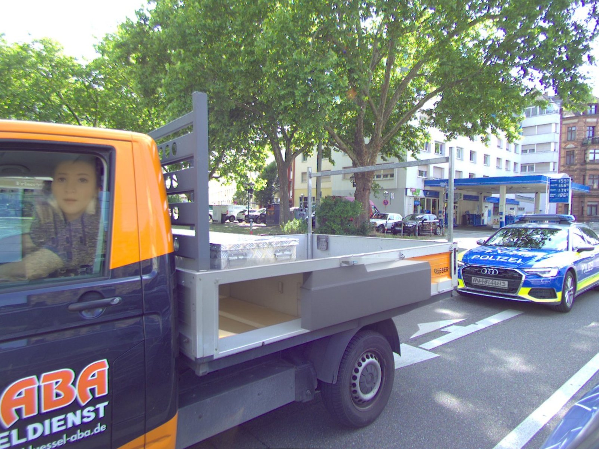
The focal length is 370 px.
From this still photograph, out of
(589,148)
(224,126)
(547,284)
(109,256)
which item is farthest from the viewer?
(589,148)

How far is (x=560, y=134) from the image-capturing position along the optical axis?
55.7 metres

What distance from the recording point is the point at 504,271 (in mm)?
6412

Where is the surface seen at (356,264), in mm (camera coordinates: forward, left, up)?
(4340, -649, -446)

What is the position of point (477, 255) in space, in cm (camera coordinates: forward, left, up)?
(698, -327, -55)

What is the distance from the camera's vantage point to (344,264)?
4503 millimetres

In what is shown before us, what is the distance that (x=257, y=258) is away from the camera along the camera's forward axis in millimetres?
4346

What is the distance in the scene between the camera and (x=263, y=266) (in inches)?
173

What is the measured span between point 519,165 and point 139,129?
2633 inches

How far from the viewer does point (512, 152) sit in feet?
183

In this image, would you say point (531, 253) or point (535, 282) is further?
point (531, 253)

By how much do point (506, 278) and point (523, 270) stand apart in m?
0.29

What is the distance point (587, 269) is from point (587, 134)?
60872mm

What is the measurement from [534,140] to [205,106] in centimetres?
6751

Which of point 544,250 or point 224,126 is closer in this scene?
point 224,126

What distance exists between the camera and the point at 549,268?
20.2 feet

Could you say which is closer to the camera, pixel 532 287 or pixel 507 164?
pixel 532 287

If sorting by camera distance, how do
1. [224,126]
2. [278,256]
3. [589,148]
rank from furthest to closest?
[589,148] → [278,256] → [224,126]

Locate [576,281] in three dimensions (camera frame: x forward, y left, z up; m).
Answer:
(6.44, -4.67, -0.92)

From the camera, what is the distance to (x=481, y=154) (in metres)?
49.0

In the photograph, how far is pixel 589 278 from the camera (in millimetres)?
6951

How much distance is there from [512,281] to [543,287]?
0.44 m

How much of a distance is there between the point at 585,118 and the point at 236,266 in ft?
218
